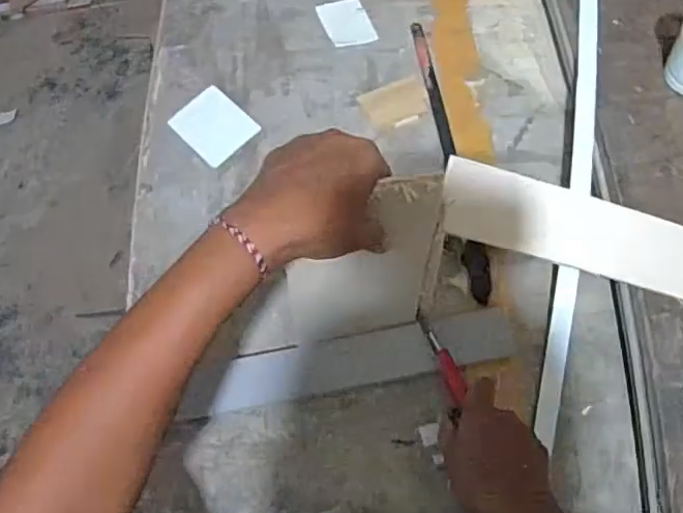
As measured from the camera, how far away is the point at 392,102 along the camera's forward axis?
1.990 feet

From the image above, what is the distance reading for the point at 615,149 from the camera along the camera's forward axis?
51.9 cm

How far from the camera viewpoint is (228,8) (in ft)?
2.22

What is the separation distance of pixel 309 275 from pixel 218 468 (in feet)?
0.62

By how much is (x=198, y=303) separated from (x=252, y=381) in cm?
23.0

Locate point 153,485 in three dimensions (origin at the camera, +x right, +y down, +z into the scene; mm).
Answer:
(-163, 190, 500)

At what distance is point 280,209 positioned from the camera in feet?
1.03

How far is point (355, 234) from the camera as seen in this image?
1.153ft

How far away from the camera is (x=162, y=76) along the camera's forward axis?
64.3cm

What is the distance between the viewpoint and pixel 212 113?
59.7 centimetres

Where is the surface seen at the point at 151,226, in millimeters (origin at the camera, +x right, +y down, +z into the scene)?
(-181, -30, 589)

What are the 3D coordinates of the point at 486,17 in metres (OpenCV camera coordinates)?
(0.153, -0.263, 0.650)

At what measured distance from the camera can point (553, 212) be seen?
49.5 cm

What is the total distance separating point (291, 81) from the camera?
0.63 meters
